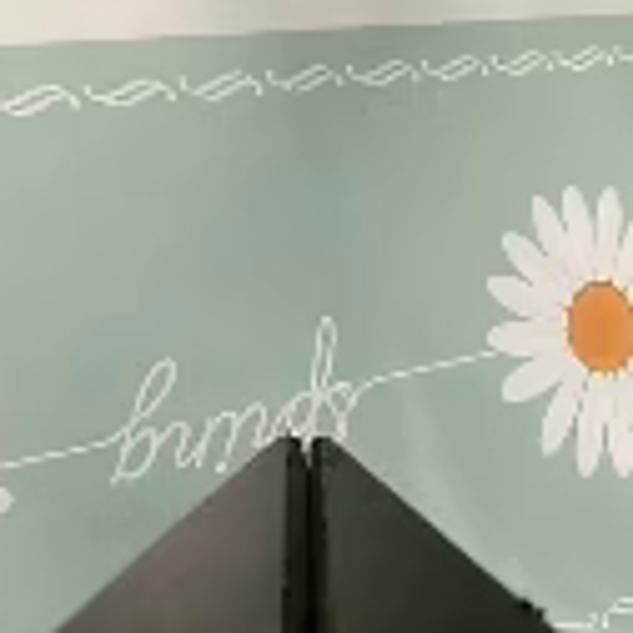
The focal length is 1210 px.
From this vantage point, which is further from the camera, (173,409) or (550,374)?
(550,374)

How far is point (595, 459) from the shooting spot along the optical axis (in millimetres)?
496

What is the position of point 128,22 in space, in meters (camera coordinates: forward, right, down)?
(0.415, -0.065, -0.101)

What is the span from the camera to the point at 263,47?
441 mm

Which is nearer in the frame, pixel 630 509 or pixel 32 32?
pixel 32 32

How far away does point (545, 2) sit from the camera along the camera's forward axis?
511 mm

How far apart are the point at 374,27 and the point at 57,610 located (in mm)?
244

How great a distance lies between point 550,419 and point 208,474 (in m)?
0.15

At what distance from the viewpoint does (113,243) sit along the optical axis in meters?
0.40

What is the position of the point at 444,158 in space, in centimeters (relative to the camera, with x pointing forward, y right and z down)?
(47.6, 5.1, -6.3)

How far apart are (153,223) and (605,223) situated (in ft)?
0.68

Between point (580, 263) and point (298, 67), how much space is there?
0.485 feet

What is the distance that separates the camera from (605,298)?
50.9 centimetres

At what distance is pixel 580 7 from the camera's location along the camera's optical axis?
0.52 metres

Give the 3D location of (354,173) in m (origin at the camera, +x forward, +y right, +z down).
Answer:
(0.454, 0.014, -0.054)

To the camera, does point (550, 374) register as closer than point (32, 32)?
No

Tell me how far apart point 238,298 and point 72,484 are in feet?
0.28

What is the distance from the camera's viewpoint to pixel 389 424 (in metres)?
0.45

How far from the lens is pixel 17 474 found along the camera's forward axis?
379mm

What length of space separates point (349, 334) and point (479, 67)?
0.424 ft

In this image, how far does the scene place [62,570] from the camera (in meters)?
0.38
